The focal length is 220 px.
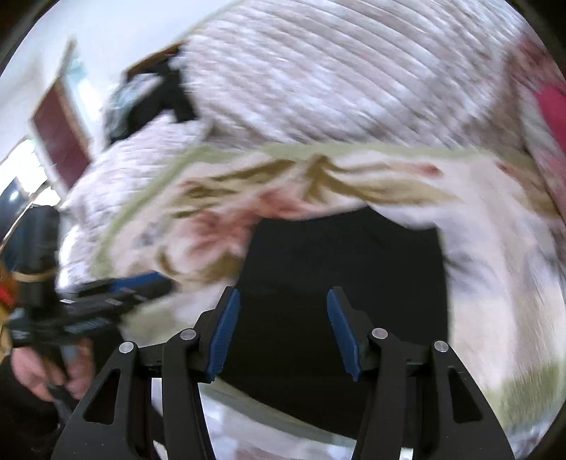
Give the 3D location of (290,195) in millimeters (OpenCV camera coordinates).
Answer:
(14, -65, 338)

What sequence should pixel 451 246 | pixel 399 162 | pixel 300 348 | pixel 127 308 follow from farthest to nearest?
pixel 399 162 > pixel 451 246 > pixel 300 348 > pixel 127 308

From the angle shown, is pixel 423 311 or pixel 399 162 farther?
pixel 399 162

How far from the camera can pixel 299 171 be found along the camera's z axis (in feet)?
1.26

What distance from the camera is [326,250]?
21.7 centimetres

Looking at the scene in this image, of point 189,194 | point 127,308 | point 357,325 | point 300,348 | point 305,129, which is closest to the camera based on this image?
point 357,325

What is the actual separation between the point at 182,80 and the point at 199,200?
1.510 feet

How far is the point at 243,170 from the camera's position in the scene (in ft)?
1.38

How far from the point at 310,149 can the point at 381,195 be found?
0.22 m

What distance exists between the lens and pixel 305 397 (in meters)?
0.13

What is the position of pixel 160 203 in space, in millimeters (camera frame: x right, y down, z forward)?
(-270, -74, 430)

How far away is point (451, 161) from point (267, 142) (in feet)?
1.40

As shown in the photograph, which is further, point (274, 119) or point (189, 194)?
point (274, 119)

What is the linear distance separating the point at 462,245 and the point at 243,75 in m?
0.59

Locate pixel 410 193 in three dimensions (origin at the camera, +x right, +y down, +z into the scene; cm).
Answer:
(17.3, -5.7, 25.1)

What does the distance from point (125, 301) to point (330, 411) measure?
0.574ft

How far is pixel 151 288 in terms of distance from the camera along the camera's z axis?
0.527 ft

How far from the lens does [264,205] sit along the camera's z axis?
32.7 cm

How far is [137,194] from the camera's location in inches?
16.28

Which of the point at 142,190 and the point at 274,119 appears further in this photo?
the point at 274,119

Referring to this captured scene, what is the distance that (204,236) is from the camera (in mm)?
346

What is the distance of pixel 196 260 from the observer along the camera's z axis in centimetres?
29.9

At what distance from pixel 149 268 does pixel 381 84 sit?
1.804 ft
